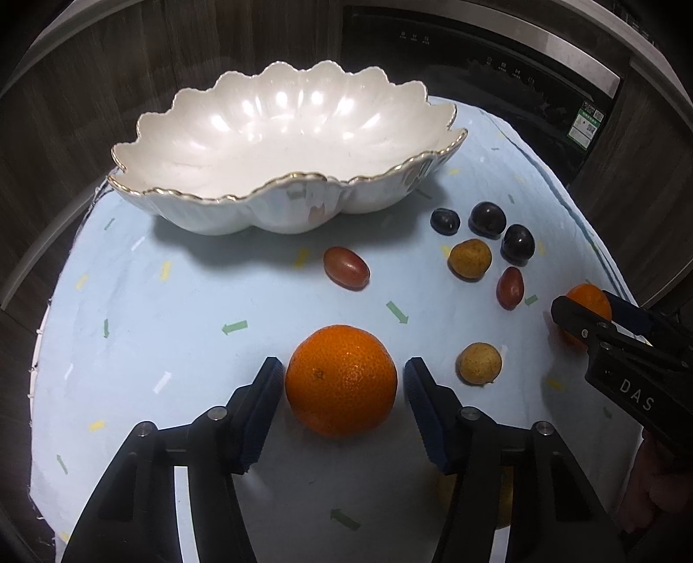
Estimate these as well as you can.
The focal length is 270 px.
The orange — how wide is it in reality?
A: 4 cm
B: 2 cm
C: 1 cm
D: 10 cm

A

Compare the white scalloped bowl with the orange: which one is closer to the camera?
A: the orange
B: the white scalloped bowl

A

